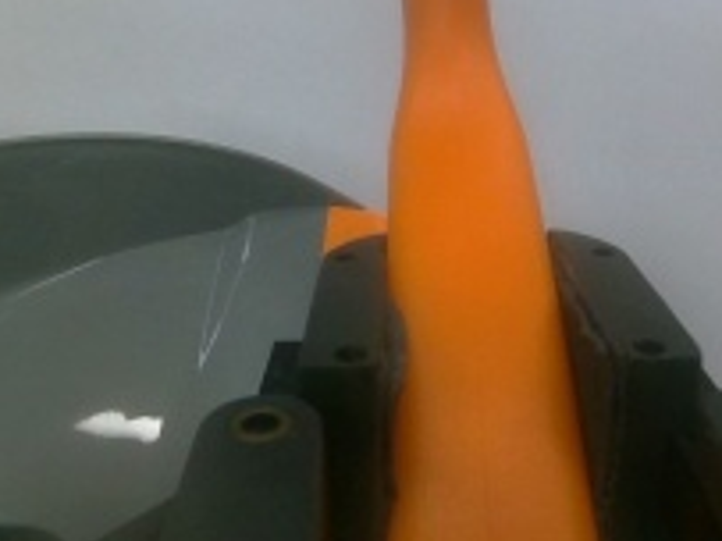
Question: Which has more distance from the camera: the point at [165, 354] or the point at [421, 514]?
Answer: Farther: the point at [165, 354]

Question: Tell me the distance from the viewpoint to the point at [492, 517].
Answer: The camera is 7.7 cm from the point at [492, 517].

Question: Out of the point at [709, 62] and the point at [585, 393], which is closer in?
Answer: That's the point at [585, 393].

